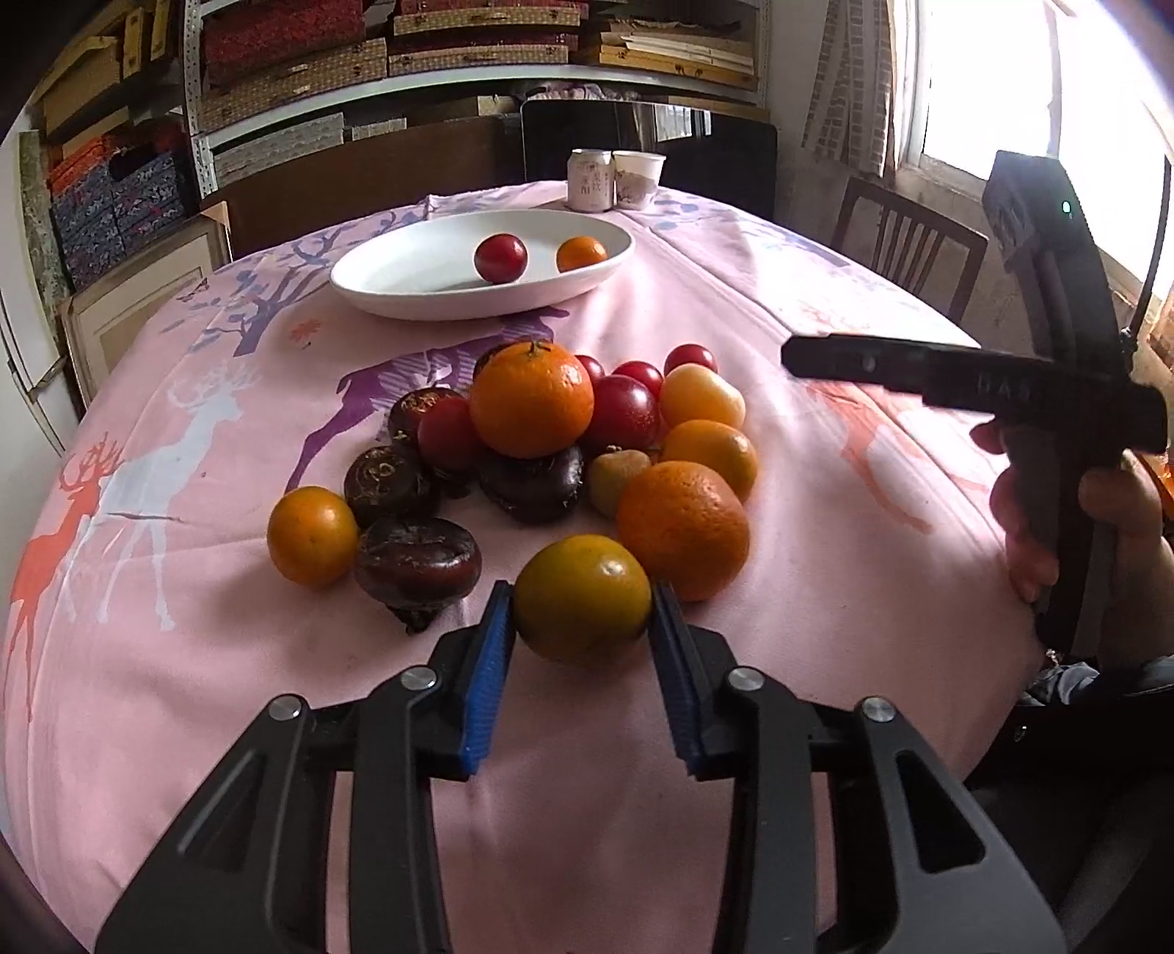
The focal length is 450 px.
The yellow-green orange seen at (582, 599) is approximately 35 mm in width.
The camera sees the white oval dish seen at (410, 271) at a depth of 361 mm.
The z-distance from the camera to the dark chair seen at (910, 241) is 674 mm.
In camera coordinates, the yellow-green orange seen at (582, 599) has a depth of 104 mm.
